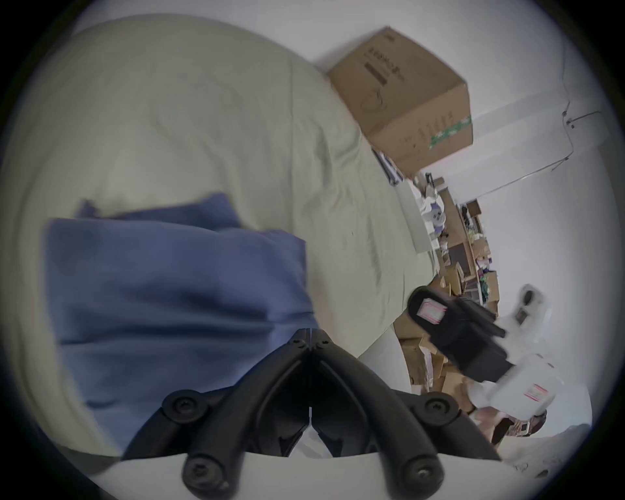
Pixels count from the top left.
When you look at this picture and think about how far things are from the camera, which would you say is nearer, the spot at (311, 100) or the spot at (446, 318)? Answer in a sentence.
Answer:
The spot at (446, 318) is closer.
Camera-to-spot at (323, 155) range? Roughly is fine. Answer in a sentence.
Answer:
The spot at (323, 155) sits about 13 inches away.
what is distance of the spot at (271, 238) to the camera
Roughly is fine. Answer in a sentence.
Answer:
It's 7 inches away.
Of the two, the spot at (395, 103) and the spot at (476, 263), which is closest to the camera? Tell me briefly.
Answer:
Closer: the spot at (395, 103)
How far apart are the spot at (476, 263) and the spot at (311, 100) in real space, point to point? Roughly is fine. Tell me briefly.
Answer:
Somewhere around 99 inches.
The spot at (249, 246): less than 3.7 inches from camera?
Answer:
No.
Calculate the distance from the spot at (249, 246) to the spot at (323, 155). Roughly is fine. Tell me briefly.
Answer:
Somewhere around 10 inches.
How far does the spot at (395, 103) sit from the spot at (271, 238)? Roughly is fine. Tell me briefly.
Answer:
Around 30 inches, point to point.
